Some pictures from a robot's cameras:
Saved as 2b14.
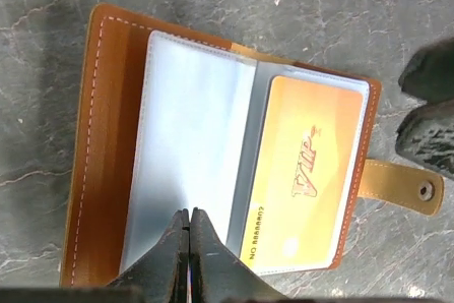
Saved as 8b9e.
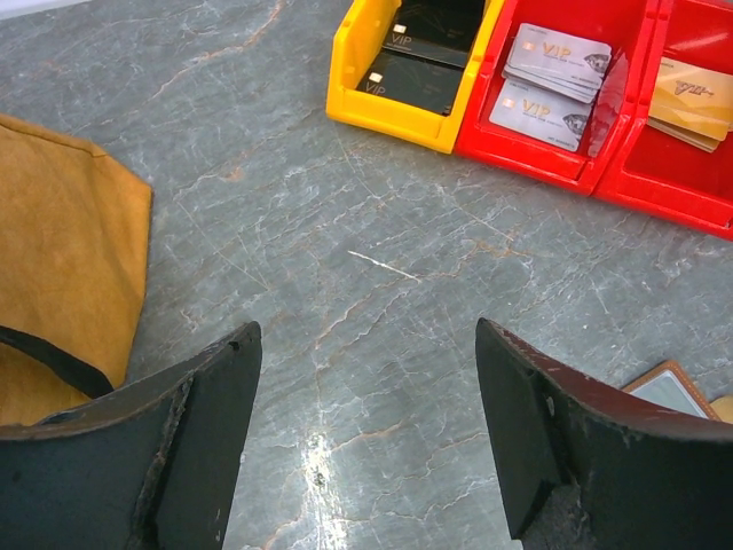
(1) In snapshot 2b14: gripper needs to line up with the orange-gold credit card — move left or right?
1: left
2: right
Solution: 2
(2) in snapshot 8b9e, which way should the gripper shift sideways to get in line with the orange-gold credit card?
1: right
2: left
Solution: 1
